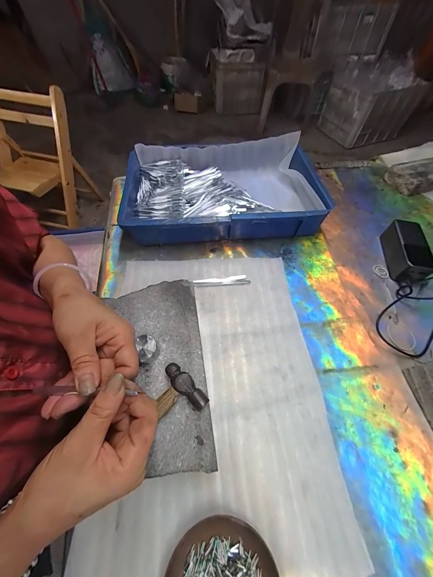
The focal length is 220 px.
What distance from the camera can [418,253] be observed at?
42.3 centimetres

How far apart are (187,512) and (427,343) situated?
0.446 metres

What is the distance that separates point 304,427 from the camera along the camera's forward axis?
0.302 m

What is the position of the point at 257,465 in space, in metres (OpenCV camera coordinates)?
(0.051, 0.219, 0.271)

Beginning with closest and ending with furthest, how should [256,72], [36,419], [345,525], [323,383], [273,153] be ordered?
1. [36,419]
2. [345,525]
3. [323,383]
4. [273,153]
5. [256,72]

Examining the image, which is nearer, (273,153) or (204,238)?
(204,238)

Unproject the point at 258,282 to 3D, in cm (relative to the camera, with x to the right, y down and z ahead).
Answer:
(8.1, -1.2, 42.4)

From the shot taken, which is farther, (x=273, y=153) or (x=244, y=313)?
(x=273, y=153)

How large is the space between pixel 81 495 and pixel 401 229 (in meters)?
0.635

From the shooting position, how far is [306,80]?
1.667 m

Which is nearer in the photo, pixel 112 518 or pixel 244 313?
pixel 112 518

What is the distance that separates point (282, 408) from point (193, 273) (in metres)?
0.276

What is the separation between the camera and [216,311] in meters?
0.395

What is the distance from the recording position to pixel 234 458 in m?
0.278

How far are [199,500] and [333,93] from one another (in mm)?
2693

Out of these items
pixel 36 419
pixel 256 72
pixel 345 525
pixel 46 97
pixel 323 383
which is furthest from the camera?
pixel 256 72

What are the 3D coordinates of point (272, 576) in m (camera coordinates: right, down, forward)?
(0.057, 0.294, 0.224)

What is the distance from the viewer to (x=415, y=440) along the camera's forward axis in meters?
0.299

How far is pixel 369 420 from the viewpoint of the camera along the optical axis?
31.3 cm

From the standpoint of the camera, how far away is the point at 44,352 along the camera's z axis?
23.6 centimetres

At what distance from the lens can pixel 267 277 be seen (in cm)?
43.1

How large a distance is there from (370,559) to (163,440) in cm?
25.9

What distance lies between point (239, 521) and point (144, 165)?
0.688 m
